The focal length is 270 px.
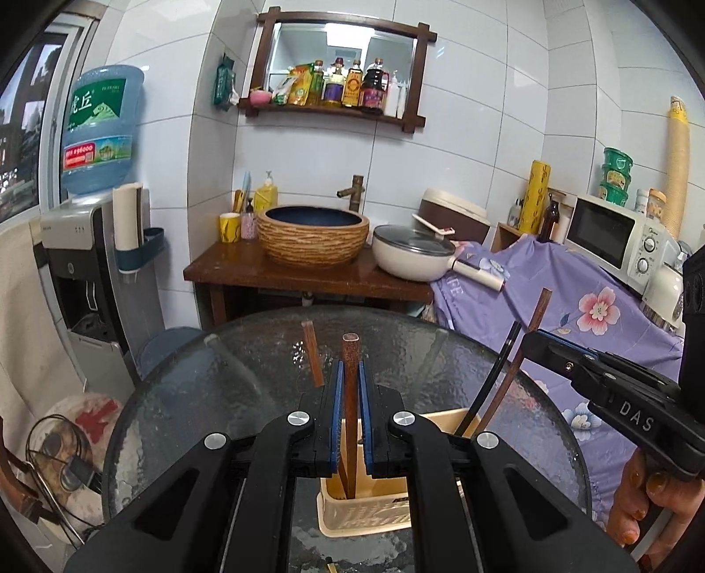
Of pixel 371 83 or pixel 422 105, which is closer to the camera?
pixel 371 83

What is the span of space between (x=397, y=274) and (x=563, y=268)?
0.635 metres

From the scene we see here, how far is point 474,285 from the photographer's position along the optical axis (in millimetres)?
799

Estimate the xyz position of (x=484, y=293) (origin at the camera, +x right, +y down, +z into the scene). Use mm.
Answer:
(420, -9, 784)

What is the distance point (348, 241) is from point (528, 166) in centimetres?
108.1

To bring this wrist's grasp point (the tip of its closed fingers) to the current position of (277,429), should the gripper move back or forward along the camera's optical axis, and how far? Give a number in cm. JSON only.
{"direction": "back", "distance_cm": 5.7}

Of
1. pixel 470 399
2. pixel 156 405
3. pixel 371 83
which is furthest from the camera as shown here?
pixel 371 83

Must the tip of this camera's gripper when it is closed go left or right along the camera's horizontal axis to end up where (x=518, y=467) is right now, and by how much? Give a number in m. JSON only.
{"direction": "right", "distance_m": 0.045}

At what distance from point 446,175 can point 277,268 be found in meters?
0.846

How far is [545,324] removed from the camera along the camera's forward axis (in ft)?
2.316

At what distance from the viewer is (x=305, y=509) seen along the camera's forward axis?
0.238m

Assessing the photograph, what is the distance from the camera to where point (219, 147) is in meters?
0.814

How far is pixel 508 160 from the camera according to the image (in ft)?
3.432

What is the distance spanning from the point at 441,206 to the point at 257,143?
79.8 cm

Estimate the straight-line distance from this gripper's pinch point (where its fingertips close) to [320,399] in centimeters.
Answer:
4.0

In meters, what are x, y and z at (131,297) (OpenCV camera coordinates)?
(-0.693, 0.003, 0.643)

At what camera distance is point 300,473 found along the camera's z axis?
6.6cm

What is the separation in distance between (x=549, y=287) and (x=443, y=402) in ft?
2.286

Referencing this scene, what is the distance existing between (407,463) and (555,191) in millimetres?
1317

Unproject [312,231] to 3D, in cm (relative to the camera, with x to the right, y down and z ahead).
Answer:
(-11.1, -18.2, 73.9)

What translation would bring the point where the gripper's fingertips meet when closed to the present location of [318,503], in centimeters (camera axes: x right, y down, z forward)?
(-3.8, 20.3, 11.2)

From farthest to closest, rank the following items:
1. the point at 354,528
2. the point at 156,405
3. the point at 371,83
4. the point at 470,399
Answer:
the point at 371,83
the point at 470,399
the point at 156,405
the point at 354,528

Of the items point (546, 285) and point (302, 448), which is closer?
point (302, 448)

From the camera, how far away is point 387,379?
46.3 cm

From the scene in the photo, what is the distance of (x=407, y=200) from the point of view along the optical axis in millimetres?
1134

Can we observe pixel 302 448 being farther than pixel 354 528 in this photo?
No

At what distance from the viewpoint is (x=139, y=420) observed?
0.279m
